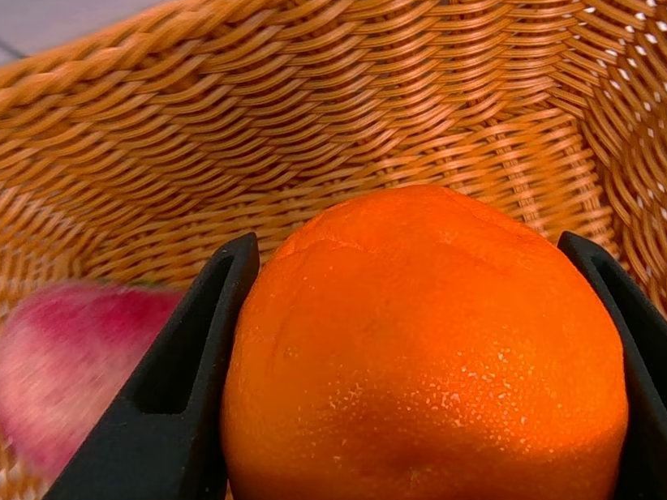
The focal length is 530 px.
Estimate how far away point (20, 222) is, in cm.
22.5
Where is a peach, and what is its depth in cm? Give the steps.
Pixel: (66, 361)
Edge pixels: (5, 435), (113, 284)
Size in the image = √((113 - 5)² + (435 - 284)²) = 186 px
Real size ≈ 6.2 cm
Distance from the camera = focal length × real size / size in the image = 530 × 6.2 / 186 = 17.7 cm
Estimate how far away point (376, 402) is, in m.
0.07
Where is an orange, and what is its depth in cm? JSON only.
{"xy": [423, 369], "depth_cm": 7.2}
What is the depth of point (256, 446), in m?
0.08
